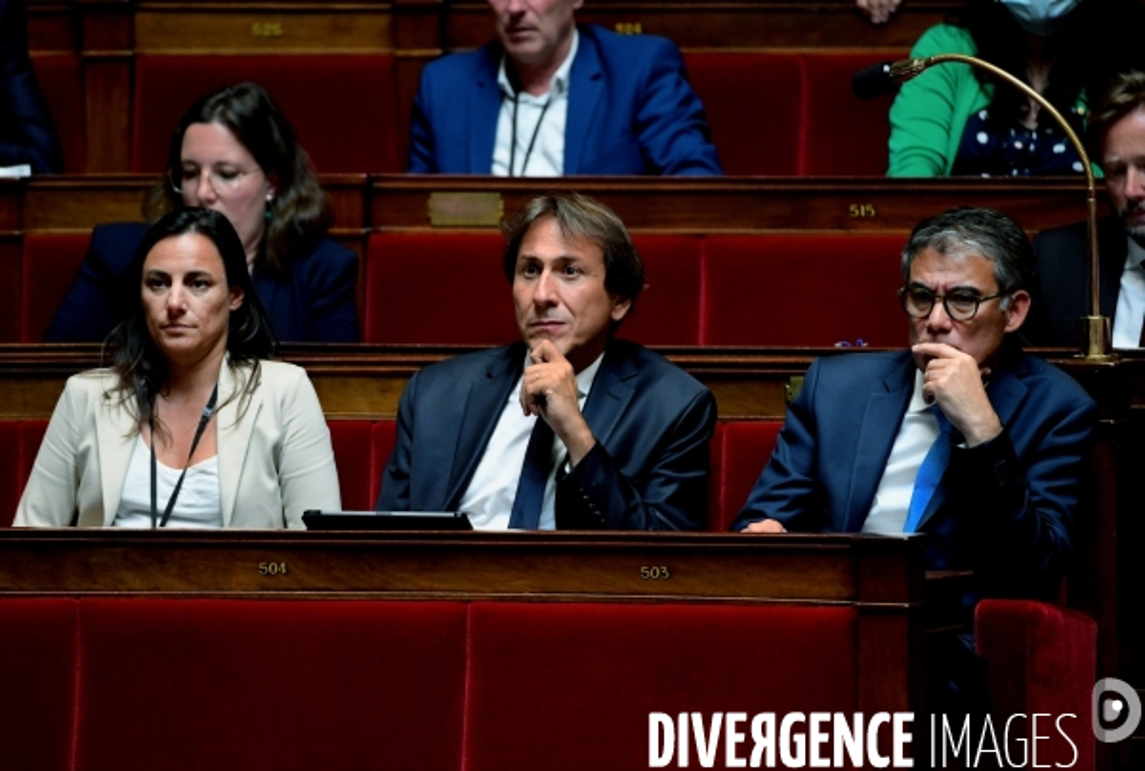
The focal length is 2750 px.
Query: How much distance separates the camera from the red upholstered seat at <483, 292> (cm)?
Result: 470
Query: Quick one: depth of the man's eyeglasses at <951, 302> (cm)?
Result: 385
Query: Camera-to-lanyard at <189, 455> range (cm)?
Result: 404
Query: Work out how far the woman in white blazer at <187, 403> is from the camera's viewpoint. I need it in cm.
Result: 411
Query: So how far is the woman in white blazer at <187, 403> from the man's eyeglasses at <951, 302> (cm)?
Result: 114
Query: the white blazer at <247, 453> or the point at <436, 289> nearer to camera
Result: white blazer at <247, 453>
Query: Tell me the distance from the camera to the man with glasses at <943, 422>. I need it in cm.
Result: 383
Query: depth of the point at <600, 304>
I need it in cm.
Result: 406
